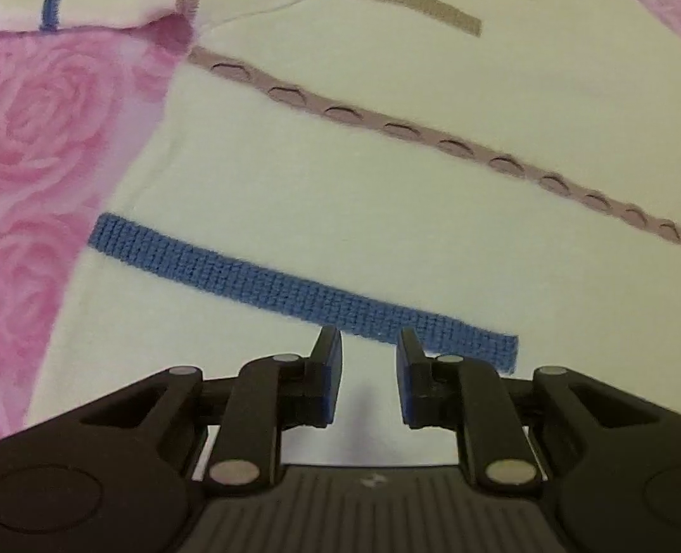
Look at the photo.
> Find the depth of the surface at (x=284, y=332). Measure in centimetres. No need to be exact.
Its depth is about 22 cm.
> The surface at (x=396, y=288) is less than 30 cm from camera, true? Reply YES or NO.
YES
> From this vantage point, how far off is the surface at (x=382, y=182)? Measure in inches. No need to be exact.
Approximately 10 in.
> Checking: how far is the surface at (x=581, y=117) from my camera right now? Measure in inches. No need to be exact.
Somewhere near 11 in.
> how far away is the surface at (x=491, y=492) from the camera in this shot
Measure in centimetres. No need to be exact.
That's 6 cm.
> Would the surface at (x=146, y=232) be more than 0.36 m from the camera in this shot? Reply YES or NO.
NO
